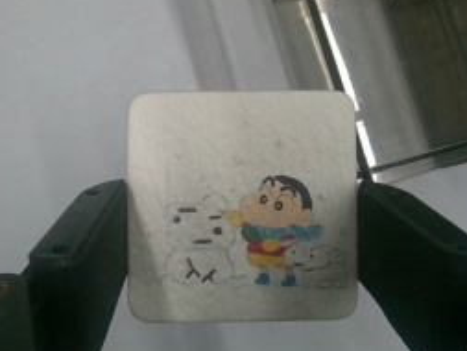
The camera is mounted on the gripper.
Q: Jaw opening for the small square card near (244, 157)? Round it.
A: 0.05 m, roughly.
